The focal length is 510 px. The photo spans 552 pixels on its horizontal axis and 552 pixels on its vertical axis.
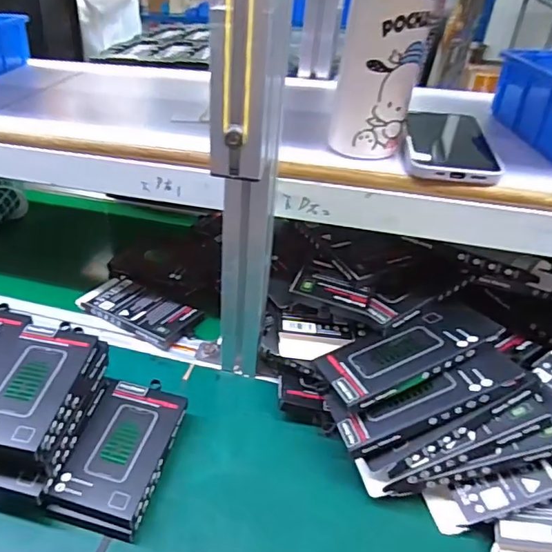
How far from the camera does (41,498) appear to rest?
38.0 cm

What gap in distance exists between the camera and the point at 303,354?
512mm

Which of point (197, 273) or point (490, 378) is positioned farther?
point (197, 273)

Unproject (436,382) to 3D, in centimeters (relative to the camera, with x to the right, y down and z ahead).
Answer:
(13.7, 9.4, 46.1)

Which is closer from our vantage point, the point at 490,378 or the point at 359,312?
the point at 490,378

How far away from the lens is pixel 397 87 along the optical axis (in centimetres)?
44.1

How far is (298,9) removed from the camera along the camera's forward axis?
26.16 inches

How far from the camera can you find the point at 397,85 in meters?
0.440

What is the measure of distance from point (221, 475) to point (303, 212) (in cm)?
25.9

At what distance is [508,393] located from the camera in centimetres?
43.4

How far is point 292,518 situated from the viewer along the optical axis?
445 mm

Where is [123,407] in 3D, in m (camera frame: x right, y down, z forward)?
(-0.148, 0.127, 0.469)

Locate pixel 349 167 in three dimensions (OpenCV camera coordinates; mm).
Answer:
(63, -96, 465)

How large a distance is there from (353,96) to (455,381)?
25.8 centimetres

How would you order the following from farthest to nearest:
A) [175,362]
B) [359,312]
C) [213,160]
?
[175,362] → [359,312] → [213,160]

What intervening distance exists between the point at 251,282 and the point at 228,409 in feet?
0.469

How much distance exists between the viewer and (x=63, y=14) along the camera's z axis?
0.961 m

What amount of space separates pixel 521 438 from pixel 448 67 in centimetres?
118.7

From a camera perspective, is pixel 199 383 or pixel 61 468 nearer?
pixel 61 468

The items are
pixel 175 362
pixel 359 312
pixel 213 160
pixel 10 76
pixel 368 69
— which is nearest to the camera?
pixel 213 160

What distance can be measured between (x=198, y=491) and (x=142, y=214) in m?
0.538

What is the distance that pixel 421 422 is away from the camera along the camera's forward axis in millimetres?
437

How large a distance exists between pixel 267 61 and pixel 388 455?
12.80 inches
